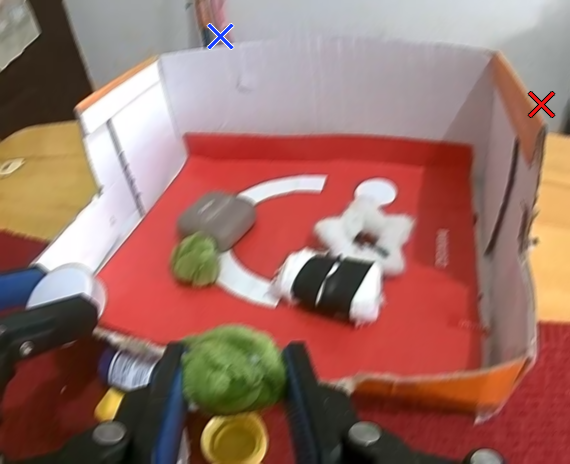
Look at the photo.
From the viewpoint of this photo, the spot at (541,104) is 1.116 metres away.
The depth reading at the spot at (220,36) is 1.205 metres.
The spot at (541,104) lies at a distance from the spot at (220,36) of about 1.086 metres.
